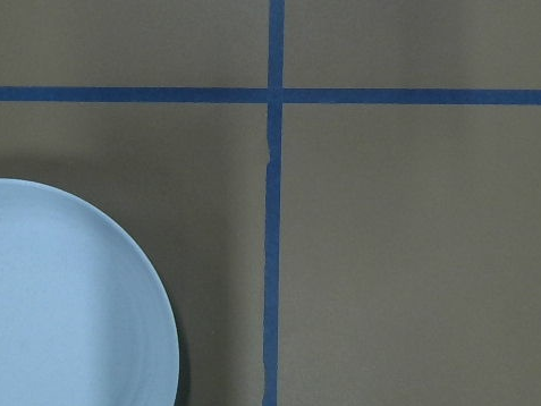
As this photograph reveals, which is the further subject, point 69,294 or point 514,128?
point 69,294

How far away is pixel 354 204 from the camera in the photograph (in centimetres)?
35.1

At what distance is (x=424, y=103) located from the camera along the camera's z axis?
34.4cm

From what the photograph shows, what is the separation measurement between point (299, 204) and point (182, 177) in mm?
82

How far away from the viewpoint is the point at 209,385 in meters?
0.36

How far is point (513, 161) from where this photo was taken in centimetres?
34.2

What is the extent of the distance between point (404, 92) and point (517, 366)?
0.20 meters

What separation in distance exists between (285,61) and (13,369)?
0.923 feet

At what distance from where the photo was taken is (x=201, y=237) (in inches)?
14.18

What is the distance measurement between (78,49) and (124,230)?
0.13m

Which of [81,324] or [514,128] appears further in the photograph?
[81,324]

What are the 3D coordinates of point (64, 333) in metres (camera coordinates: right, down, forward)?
(-0.141, 0.090, 0.366)

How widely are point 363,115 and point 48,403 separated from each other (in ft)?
0.96

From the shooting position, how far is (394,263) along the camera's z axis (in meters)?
0.35

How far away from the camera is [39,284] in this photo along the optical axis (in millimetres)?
365

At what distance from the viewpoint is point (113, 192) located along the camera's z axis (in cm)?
36.3

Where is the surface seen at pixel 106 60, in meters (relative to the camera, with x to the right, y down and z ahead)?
(-0.112, -0.097, 0.358)

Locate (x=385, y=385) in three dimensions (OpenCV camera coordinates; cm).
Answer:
(7.8, 12.3, 35.6)

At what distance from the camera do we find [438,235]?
348mm
